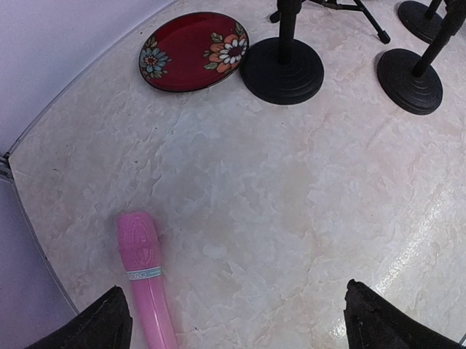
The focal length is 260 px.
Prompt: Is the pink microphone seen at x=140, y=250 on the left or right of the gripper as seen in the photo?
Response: left

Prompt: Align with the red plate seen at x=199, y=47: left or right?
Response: left

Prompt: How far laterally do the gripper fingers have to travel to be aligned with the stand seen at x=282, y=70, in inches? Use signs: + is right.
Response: 2.4

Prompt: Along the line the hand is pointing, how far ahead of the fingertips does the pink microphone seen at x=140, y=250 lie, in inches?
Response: 4.7

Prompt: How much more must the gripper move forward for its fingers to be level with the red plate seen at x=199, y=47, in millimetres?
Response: 325

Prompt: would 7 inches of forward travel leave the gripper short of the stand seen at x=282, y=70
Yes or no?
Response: yes

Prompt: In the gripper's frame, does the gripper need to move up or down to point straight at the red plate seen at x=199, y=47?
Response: up

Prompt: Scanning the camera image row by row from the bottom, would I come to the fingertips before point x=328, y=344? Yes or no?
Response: no

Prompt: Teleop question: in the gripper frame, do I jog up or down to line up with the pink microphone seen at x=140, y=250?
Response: down

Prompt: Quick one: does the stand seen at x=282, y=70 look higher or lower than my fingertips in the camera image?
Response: higher

